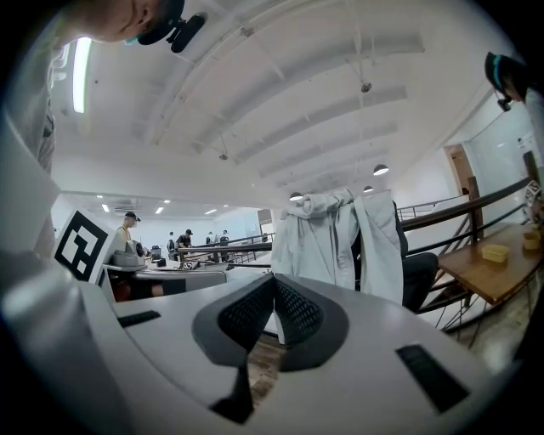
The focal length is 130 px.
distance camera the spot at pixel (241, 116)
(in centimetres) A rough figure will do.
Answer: 247 centimetres
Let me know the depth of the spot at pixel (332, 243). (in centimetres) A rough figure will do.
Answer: 23 centimetres
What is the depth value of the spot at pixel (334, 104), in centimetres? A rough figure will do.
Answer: 247 centimetres
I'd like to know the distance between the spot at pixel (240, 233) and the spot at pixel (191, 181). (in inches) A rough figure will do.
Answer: 127 inches
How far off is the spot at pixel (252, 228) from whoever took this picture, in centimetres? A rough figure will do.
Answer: 611 centimetres
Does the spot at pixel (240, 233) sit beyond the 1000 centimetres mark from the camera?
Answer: nope
